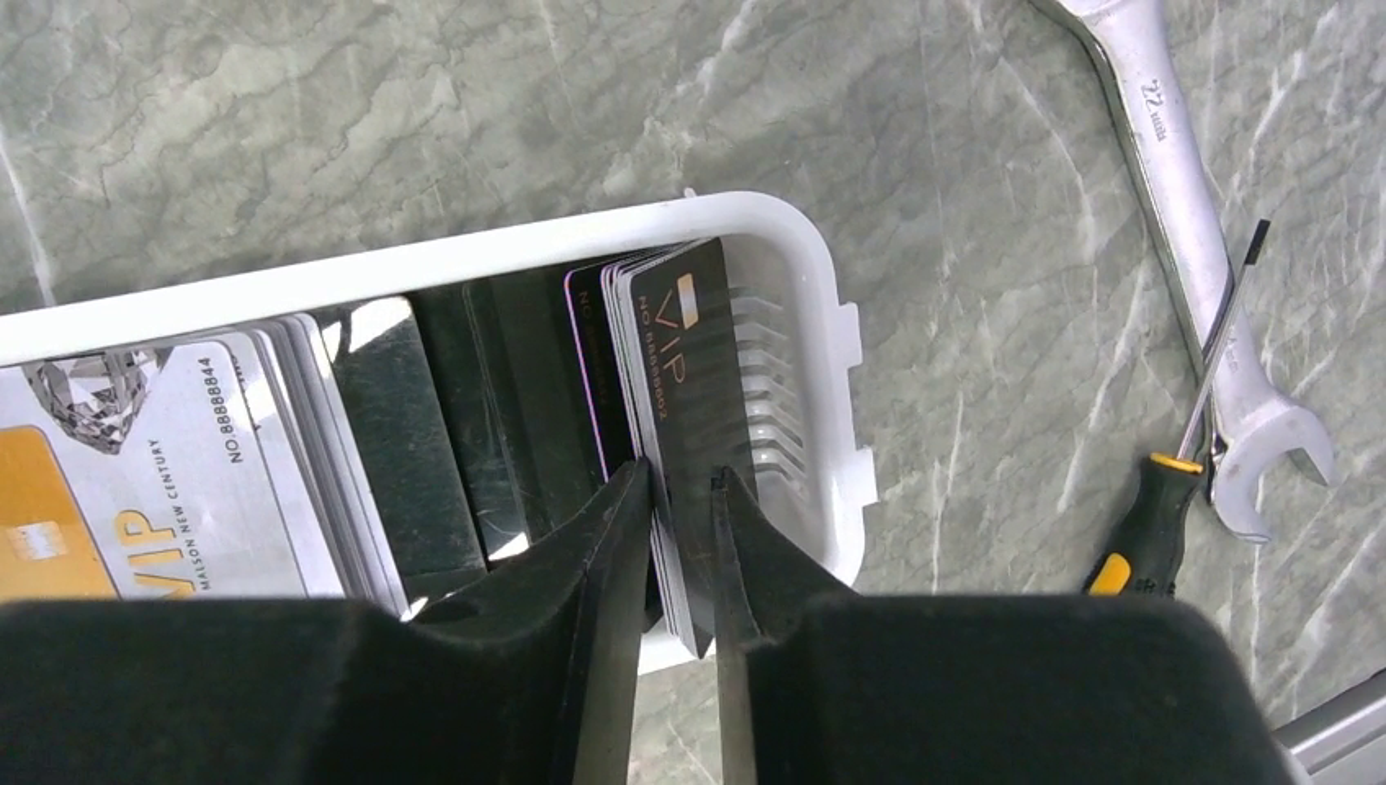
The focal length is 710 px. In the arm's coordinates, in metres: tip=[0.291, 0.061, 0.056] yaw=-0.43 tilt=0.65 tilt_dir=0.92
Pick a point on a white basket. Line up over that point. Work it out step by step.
White basket: at (796, 327)
Where the gripper would land: (672, 460)
Gap right in the image ≈ 0.033 m
Gap up in the image ≈ 0.027 m
Image right, in the arm's axes = (cos(yaw), sin(yaw)) = (cos(-0.43), sin(-0.43)) = (0.909, -0.417)
Image up, in the arm's axes = (-sin(yaw), cos(yaw)) = (0.417, 0.909)
Move = gap right · image right + gap up · image up = 0.033 · (0.909, -0.417) + 0.027 · (0.417, 0.909) = (0.041, 0.011) m
New position = tip + move = (0.291, 0.061) + (0.041, 0.011) = (0.332, 0.072) m
Distance to move = √(0.041² + 0.011²) = 0.042 m
Lined up already (within 0.02 m)? 0.042 ≥ 0.02, so no
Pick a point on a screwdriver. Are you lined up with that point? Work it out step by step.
Screwdriver: at (1143, 555)
Where the gripper would land: (672, 460)
Gap right in the image ≈ 0.153 m
Gap up in the image ≈ -0.050 m
Image right, in the arm's axes = (cos(yaw), sin(yaw)) = (cos(-0.43), sin(-0.43)) = (0.909, -0.417)
Image up, in the arm's axes = (-sin(yaw), cos(yaw)) = (0.417, 0.909)
Move = gap right · image right + gap up · image up = 0.153 · (0.909, -0.417) + (-0.050) · (0.417, 0.909) = (0.118, -0.109) m
New position = tip + move = (0.291, 0.061) + (0.118, -0.109) = (0.409, -0.048) m
Distance to move = √(0.118² + (-0.109)²) = 0.161 m
Lined up (within 0.02 m)? 0.161 ≥ 0.02, so no
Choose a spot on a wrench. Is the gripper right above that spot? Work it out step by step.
Wrench: at (1267, 426)
Where the gripper would land: (672, 460)
Gap right in the image ≈ 0.199 m
Gap up in the image ≈ -0.012 m, after correcting for the viewing angle (in raw pixels, the point is above the landing spot)
Image right, in the arm's axes = (cos(yaw), sin(yaw)) = (cos(-0.43), sin(-0.43)) = (0.909, -0.417)
Image up, in the arm's axes = (-sin(yaw), cos(yaw)) = (0.417, 0.909)
Move = gap right · image right + gap up · image up = 0.199 · (0.909, -0.417) + (-0.012) · (0.417, 0.909) = (0.176, -0.094) m
New position = tip + move = (0.291, 0.061) + (0.176, -0.094) = (0.467, -0.033) m
Distance to move = √(0.176² + (-0.094)²) = 0.200 m
Lined up (within 0.02 m)? 0.200 ≥ 0.02, so no
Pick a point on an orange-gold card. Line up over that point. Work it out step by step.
Orange-gold card: at (49, 560)
Where the gripper would land: (672, 460)
Gap right in the image ≈ -0.141 m
Gap up in the image ≈ -0.023 m
Image right, in the arm's axes = (cos(yaw), sin(yaw)) = (cos(-0.43), sin(-0.43)) = (0.909, -0.417)
Image up, in the arm's axes = (-sin(yaw), cos(yaw)) = (0.417, 0.909)
Move = gap right · image right + gap up · image up = -0.141 · (0.909, -0.417) + (-0.023) · (0.417, 0.909) = (-0.138, 0.038) m
New position = tip + move = (0.291, 0.061) + (-0.138, 0.038) = (0.153, 0.099) m
Distance to move = √((-0.138)² + 0.038²) = 0.143 m
Lined up already (within 0.02 m)? 0.143 ≥ 0.02, so no
